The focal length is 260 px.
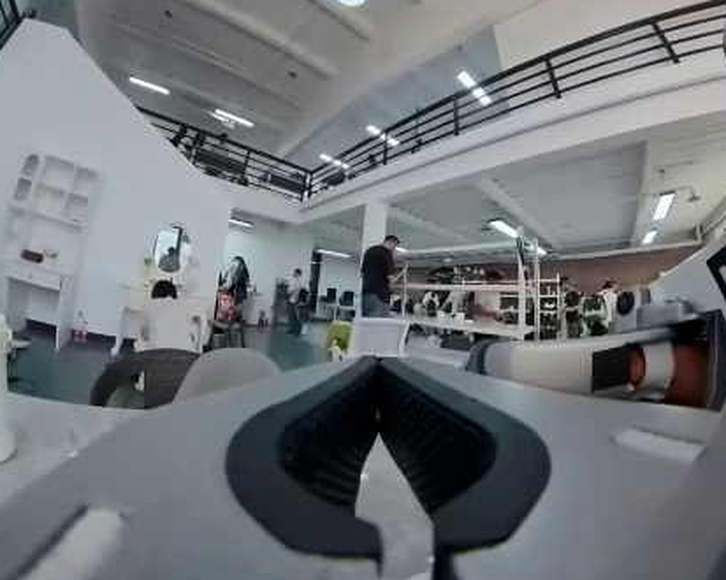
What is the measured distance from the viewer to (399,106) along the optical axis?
5.66m

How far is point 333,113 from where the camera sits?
5.03 meters

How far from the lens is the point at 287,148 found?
6.74 meters

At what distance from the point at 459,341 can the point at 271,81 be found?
283.62 inches

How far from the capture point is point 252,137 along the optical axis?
23.437 ft

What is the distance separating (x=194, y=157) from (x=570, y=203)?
6.85 m

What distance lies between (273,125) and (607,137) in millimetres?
8106

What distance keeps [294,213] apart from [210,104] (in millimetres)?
4546

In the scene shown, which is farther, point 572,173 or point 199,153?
point 199,153

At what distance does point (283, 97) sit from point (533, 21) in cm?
608.7

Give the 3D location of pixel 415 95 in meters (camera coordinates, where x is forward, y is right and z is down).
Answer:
(5.181, 1.279, -4.631)

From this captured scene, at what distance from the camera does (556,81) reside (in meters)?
1.77

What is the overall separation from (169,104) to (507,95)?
27.621 feet

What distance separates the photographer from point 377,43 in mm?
3892

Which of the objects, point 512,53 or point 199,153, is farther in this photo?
point 199,153

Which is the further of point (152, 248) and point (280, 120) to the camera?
point (280, 120)

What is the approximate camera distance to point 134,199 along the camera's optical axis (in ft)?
7.90

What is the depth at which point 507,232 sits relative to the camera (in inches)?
162.04

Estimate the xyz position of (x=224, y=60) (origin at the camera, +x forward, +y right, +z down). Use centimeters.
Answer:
(436.3, -344.6, -521.5)

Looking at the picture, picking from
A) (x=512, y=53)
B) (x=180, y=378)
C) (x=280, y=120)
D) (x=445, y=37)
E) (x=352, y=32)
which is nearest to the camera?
(x=180, y=378)

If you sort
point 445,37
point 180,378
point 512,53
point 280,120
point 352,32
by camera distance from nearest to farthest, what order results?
1. point 180,378
2. point 512,53
3. point 445,37
4. point 352,32
5. point 280,120

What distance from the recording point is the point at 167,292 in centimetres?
206.1

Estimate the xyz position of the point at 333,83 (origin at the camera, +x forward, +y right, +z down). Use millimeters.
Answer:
(5038, -771, -4846)
